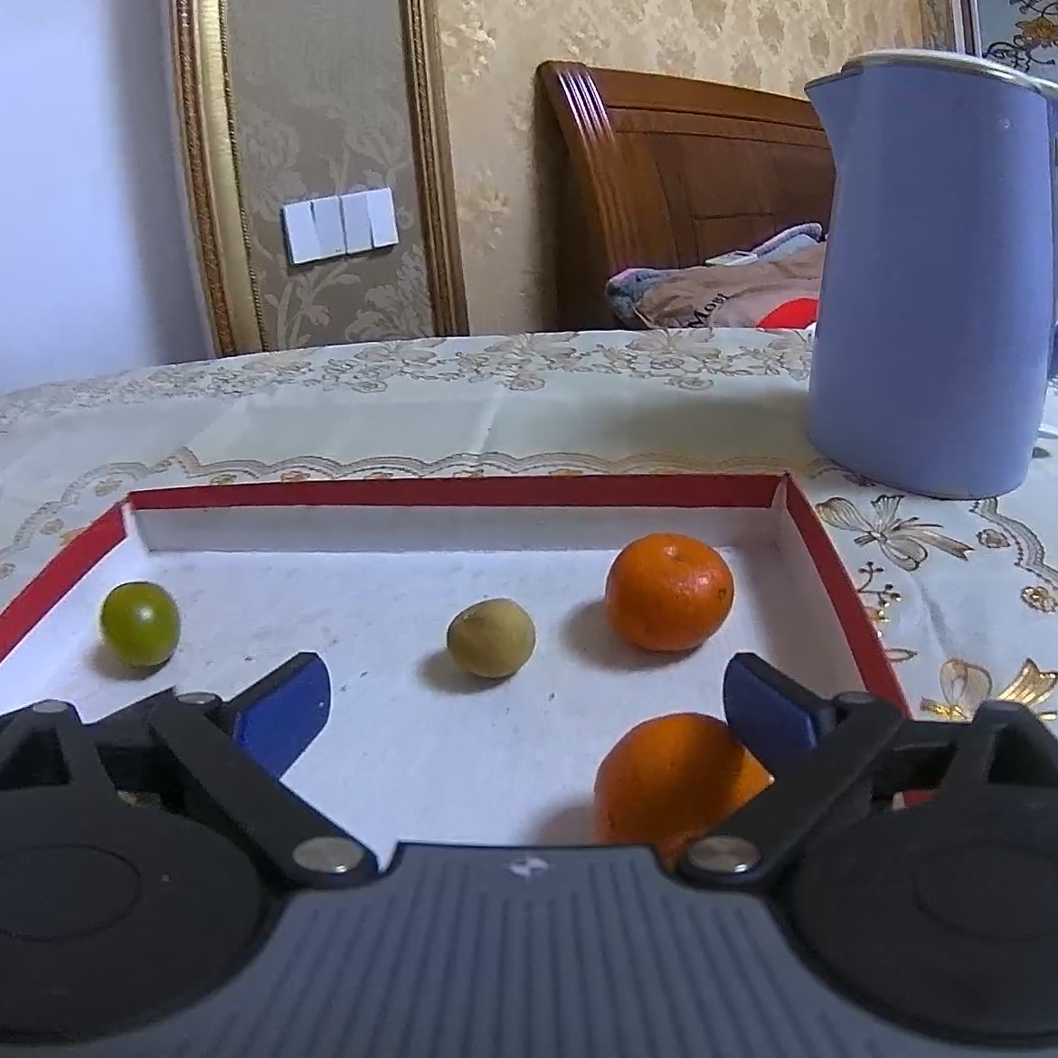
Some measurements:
Hey, how wide's the small yellowish fruit near [492, 639]?
30 millimeters
Identify whichever of the small yellowish fruit near [492, 639] and the blue kettle near [935, 287] lies farther from the camera.
a) the small yellowish fruit
b) the blue kettle
b
